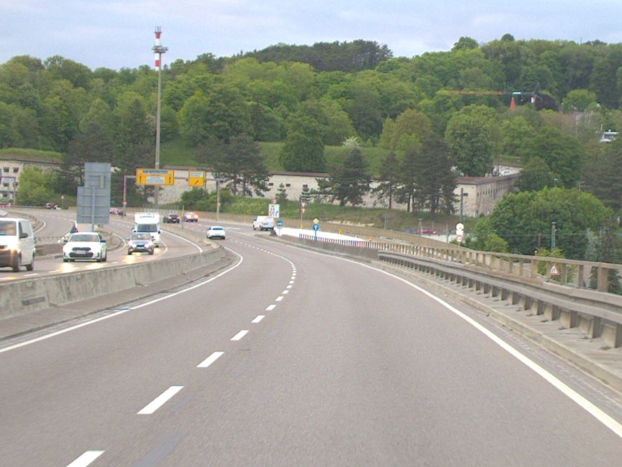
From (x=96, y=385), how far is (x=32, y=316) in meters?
13.1

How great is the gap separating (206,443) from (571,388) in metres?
5.98

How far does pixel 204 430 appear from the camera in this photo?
14.9 metres

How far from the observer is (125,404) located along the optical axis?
686 inches

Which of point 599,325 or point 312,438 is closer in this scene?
point 312,438

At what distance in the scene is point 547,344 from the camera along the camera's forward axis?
26.5 m

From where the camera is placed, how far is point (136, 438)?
14.4 m

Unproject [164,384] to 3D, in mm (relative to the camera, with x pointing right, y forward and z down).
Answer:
(-1455, 19494, 1487)

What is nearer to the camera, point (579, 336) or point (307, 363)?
point (307, 363)

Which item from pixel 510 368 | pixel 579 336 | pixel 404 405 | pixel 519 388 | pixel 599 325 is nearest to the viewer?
pixel 404 405

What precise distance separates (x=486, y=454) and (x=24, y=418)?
4.36 m

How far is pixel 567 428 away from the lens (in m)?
15.2

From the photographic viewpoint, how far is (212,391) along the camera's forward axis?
18.7m

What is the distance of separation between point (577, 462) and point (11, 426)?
4.75 metres

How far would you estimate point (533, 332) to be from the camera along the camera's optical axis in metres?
29.7

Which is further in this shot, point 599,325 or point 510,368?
point 599,325

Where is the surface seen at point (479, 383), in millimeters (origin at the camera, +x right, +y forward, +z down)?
(1713, 19827, 1506)

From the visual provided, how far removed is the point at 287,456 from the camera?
1326 cm

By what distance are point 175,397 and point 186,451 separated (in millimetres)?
4442

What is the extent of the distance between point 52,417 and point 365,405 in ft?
9.36

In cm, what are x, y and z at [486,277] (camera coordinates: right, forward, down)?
(455, 5057, 114)

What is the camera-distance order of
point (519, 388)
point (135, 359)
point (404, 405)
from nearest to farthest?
point (404, 405)
point (519, 388)
point (135, 359)

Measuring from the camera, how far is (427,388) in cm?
1896
